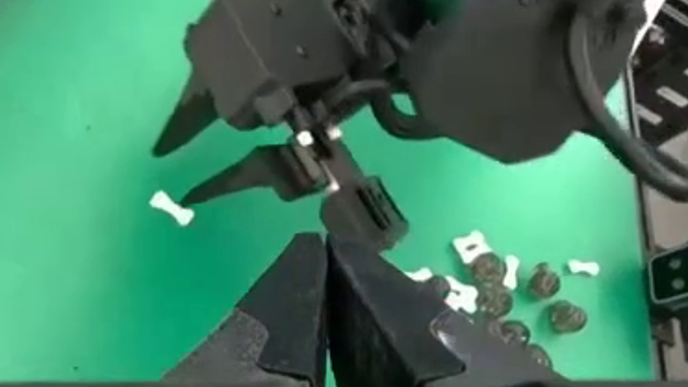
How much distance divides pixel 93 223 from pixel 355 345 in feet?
0.852

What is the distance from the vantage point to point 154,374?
0.288 metres

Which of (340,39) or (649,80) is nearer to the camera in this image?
(340,39)

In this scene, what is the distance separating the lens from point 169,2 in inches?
16.02

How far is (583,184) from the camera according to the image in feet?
1.755

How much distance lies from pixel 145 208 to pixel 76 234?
0.133 ft

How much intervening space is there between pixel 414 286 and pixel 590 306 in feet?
1.363

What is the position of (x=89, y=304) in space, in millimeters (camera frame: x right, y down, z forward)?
(-126, 55, 287)

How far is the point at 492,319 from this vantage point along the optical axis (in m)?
0.398

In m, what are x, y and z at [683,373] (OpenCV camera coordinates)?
(0.238, 0.126, 0.465)

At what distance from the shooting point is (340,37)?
26.6cm

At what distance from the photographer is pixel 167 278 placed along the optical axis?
0.314 m

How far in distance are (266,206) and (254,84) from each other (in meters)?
0.143

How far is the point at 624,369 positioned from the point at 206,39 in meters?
0.368

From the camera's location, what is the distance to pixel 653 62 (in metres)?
0.798

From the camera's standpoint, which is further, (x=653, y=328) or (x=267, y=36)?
(x=653, y=328)

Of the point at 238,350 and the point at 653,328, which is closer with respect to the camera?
the point at 238,350

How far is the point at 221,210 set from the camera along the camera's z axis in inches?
13.75

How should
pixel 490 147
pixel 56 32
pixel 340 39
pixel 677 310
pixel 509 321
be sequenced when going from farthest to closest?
pixel 677 310 → pixel 509 321 → pixel 56 32 → pixel 340 39 → pixel 490 147

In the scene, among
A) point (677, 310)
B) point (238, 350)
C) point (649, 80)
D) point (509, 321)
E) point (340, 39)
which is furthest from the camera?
point (649, 80)

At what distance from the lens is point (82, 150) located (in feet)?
1.058

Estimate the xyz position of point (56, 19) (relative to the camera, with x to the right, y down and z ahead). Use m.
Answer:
(-0.182, -0.110, 0.353)
